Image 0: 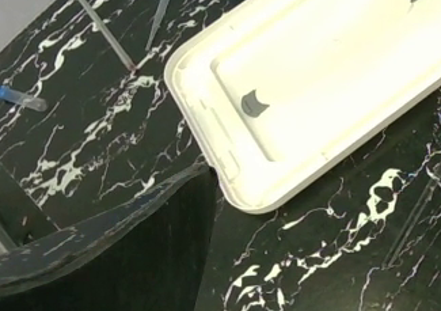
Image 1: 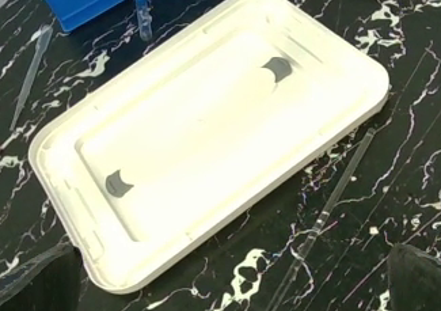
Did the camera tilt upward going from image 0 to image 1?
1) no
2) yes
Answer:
2
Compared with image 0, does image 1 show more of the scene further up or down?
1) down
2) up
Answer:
2
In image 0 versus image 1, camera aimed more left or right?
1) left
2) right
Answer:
1
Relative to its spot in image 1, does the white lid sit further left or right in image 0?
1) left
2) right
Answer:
2
